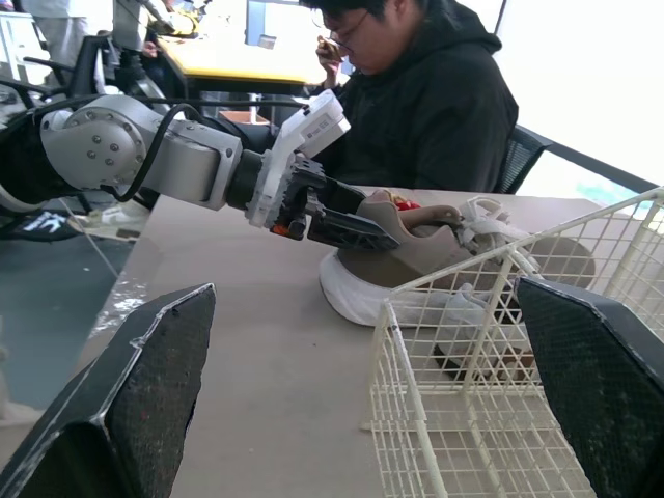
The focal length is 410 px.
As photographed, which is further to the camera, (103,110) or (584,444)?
(103,110)

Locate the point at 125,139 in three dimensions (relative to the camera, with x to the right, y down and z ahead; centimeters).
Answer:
(-14.9, -7.8, 28.8)

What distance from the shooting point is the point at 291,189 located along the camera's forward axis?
1.061 ft

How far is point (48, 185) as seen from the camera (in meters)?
0.31

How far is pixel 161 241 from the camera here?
17.42 inches

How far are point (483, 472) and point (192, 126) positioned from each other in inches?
12.60

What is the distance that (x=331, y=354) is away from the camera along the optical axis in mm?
331

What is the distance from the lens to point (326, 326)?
358 millimetres

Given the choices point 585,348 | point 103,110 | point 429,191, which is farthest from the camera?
point 429,191

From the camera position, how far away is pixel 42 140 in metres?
0.29

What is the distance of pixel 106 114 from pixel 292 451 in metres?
0.26

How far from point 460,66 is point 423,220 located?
0.51 meters

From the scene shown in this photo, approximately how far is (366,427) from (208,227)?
305 mm

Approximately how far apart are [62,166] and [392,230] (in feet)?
0.84

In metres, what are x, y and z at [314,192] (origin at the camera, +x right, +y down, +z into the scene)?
(-0.015, -0.046, 0.332)

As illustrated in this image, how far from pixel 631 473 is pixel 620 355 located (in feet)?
0.06

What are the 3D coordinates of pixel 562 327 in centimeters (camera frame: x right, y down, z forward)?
(4.6, 1.6, 8.1)

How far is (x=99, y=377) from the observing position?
0.200 feet

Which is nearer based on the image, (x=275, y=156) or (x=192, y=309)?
(x=192, y=309)

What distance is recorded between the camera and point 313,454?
10.04 inches

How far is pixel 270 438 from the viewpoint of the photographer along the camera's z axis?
26.1 centimetres

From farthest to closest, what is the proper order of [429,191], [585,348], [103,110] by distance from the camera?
1. [429,191]
2. [103,110]
3. [585,348]

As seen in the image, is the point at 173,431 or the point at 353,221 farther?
the point at 353,221
